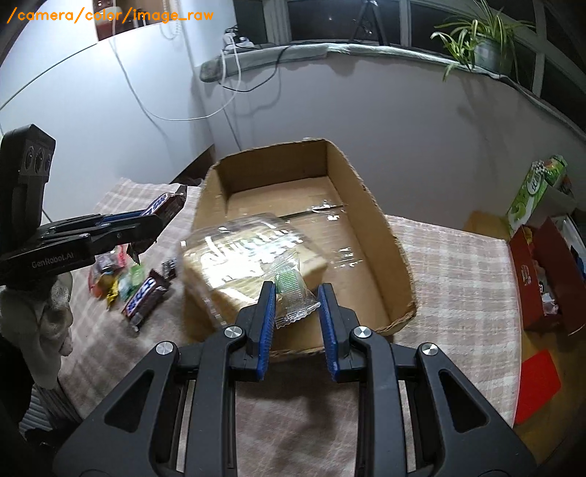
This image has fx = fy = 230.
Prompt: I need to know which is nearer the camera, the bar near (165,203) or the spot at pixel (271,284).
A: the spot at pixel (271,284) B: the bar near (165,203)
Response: A

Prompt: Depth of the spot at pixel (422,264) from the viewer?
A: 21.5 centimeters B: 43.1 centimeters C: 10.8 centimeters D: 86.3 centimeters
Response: A

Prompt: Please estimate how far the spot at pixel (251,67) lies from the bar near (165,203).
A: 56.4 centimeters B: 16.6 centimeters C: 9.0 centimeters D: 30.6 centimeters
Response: A

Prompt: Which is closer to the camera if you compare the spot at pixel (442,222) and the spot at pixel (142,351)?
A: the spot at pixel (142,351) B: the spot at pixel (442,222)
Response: A

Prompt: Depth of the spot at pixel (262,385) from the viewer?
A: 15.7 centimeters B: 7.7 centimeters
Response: A

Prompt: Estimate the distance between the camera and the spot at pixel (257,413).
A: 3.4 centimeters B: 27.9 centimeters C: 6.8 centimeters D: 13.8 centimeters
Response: D

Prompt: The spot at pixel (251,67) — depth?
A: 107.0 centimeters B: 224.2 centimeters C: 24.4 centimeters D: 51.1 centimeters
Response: D

